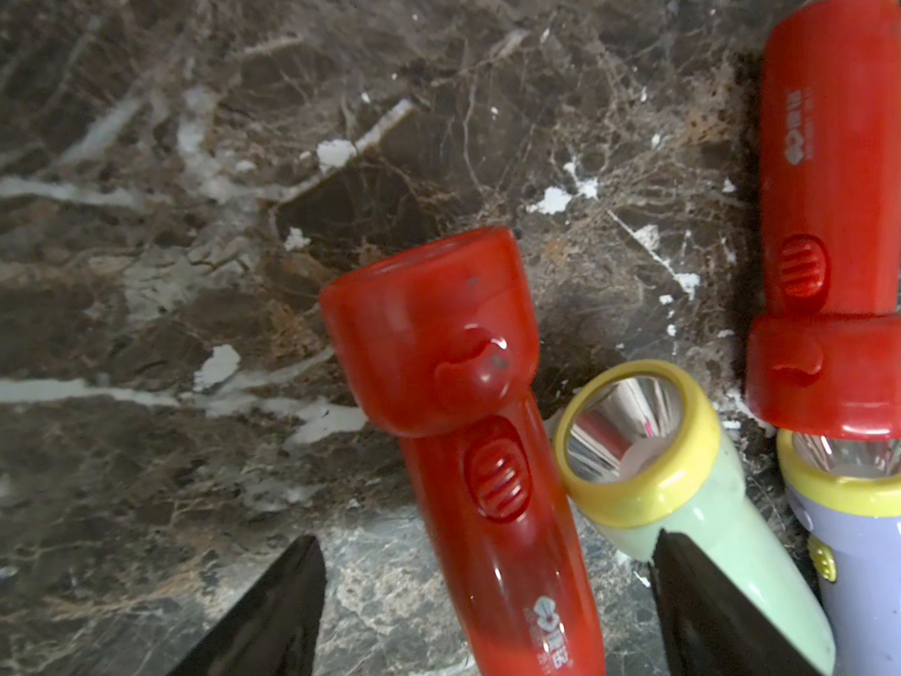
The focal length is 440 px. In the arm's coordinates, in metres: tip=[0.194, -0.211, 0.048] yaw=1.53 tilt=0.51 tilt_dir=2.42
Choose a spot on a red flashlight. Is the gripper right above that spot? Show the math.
Red flashlight: at (463, 408)
Where the gripper would land: (484, 553)
Error right in the picture ≈ -0.006 m
Error up in the picture ≈ 0.033 m
Picture right, in the arm's axes = (cos(yaw), sin(yaw)) = (cos(1.53), sin(1.53)) = (0.041, 0.999)
Picture up, in the arm's axes = (-sin(yaw), cos(yaw)) = (-0.999, 0.041)
Move = error right · picture right + error up · picture up = -0.006 · (0.041, 0.999) + 0.033 · (-0.999, 0.041) = (-0.033, -0.005) m
Target = tip + move = (0.194, -0.211) + (-0.033, -0.005) = (0.161, -0.216) m
Length of the move = √((-0.033)² + (-0.005)²) = 0.033 m
Lined up (within 0.02 m)? 0.033 ≥ 0.02, so no
